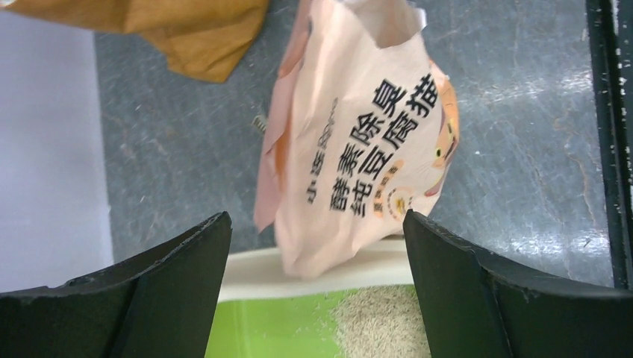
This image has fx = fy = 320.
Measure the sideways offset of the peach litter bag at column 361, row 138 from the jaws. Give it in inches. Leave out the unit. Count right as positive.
1.2
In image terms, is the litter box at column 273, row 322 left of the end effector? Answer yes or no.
yes
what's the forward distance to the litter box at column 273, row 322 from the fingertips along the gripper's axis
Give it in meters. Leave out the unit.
0.055
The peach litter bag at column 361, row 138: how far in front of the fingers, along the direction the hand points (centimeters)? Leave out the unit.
9.2
